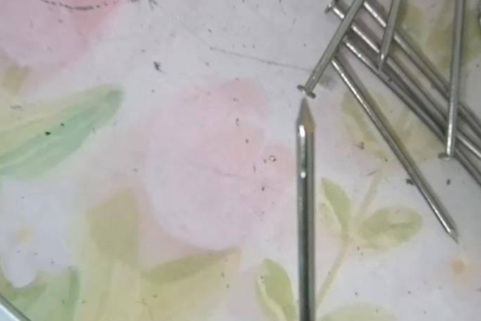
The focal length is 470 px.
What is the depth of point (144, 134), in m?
0.182
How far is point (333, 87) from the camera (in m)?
0.167
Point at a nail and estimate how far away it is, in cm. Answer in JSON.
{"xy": [340, 65], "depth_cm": 16.4}
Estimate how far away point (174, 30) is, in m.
0.174
